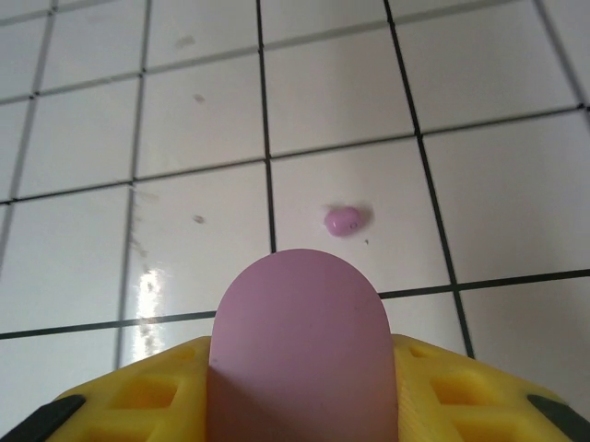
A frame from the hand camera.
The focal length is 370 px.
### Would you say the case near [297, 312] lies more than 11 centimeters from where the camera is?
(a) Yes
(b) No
(b) No

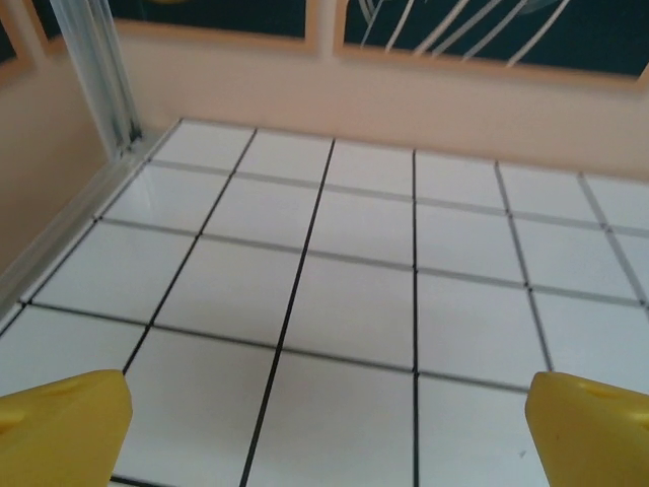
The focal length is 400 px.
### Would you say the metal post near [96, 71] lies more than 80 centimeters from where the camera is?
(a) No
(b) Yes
(a) No

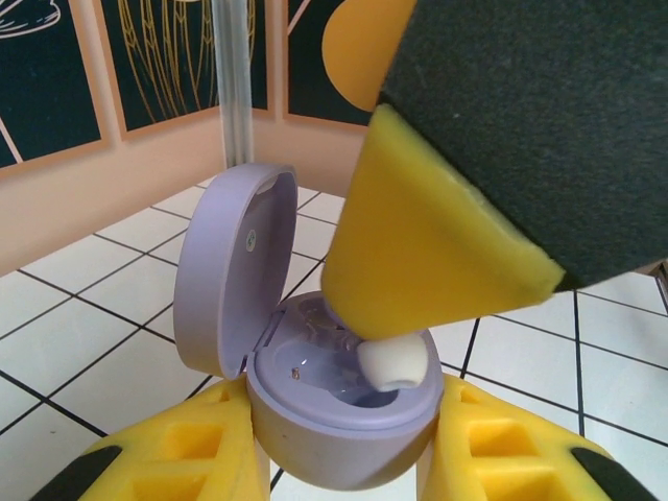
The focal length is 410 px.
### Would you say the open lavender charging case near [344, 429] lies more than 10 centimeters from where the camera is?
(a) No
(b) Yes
(a) No

